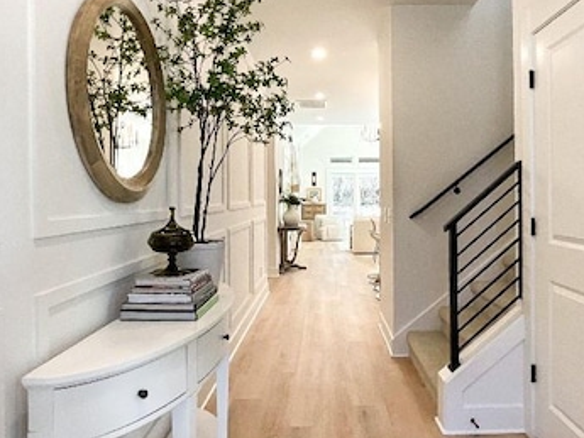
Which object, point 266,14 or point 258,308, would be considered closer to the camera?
point 266,14

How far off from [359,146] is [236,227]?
9.98 metres

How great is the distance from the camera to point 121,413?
4.19ft

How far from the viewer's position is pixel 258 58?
5.05m

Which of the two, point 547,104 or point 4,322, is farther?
point 547,104

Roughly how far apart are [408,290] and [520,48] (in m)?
1.97

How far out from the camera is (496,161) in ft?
12.3

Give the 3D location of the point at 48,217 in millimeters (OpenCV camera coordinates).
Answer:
(-645, -11, 1354)

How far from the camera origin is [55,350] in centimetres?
142

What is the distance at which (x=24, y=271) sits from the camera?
4.19 feet

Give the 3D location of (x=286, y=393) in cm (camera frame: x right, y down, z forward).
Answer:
(-2, 105, 311)

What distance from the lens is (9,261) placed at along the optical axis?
1.22m

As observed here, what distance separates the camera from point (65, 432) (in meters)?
1.21

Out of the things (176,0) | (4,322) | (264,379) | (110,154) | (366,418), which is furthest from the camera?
(264,379)

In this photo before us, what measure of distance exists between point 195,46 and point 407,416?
2.19 meters

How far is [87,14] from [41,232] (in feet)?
2.26

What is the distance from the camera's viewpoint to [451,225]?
8.12 ft

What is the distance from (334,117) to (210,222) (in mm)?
6819

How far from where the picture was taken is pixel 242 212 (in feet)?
14.6

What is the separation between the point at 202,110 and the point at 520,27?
168 centimetres

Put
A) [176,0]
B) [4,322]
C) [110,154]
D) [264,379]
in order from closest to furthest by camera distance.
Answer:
[4,322]
[110,154]
[176,0]
[264,379]

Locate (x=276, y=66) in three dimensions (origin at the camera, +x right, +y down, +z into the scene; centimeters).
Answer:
(-16, -174, 546)

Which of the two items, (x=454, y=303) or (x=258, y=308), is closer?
(x=454, y=303)
